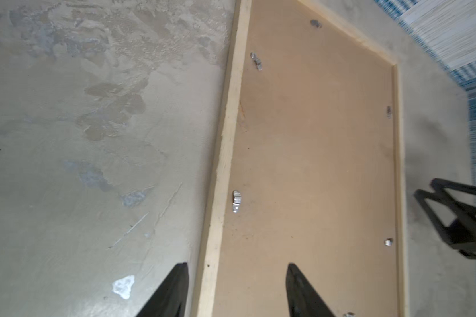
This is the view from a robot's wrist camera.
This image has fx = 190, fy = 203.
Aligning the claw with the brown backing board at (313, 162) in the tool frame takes 11.4 cm right and 3.2 cm down.
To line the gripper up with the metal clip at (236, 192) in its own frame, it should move 0.2 cm right and 3.6 cm down.
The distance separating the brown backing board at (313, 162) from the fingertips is 21.8 cm.
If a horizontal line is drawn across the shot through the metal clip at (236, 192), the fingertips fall below it.
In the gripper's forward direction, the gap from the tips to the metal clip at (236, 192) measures 12.1 cm.
